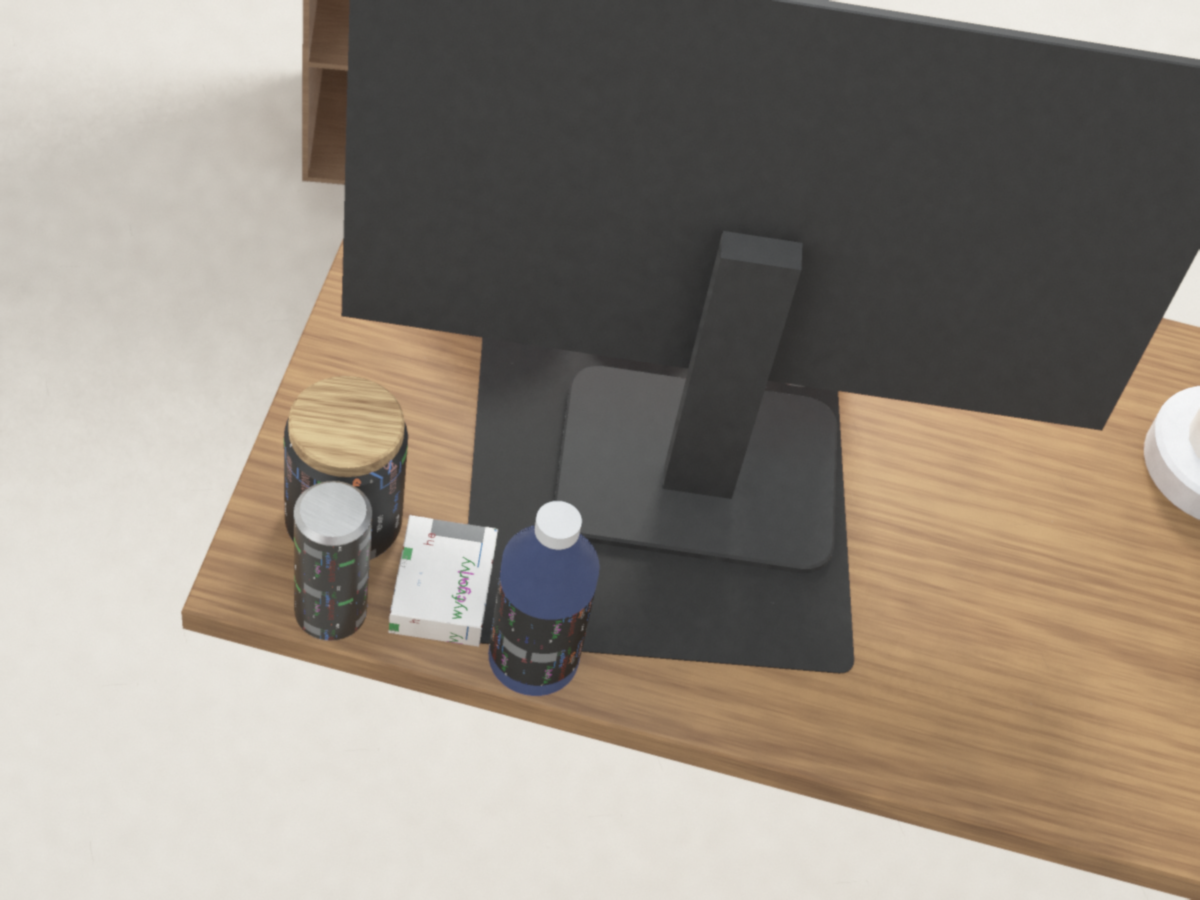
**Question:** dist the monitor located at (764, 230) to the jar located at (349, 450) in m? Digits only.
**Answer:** 0.33

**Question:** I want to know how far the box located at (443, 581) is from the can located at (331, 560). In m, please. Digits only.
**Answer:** 0.12

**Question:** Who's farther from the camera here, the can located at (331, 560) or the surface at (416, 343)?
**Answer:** surface at (416, 343)

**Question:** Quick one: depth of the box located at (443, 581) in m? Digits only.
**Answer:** 1.46

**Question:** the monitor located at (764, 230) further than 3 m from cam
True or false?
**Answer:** false

